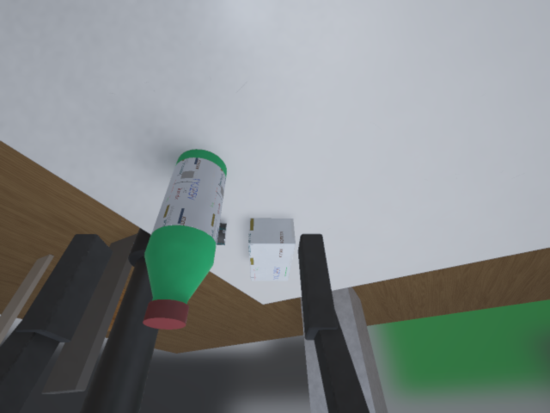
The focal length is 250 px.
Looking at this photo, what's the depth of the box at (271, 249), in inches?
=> roughly 14 in
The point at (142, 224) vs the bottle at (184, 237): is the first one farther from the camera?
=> yes
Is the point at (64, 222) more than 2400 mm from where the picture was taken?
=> no
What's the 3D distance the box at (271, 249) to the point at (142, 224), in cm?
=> roughly 20 cm
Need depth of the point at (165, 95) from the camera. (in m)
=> roughly 0.23 m
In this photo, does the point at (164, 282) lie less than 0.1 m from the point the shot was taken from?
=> no
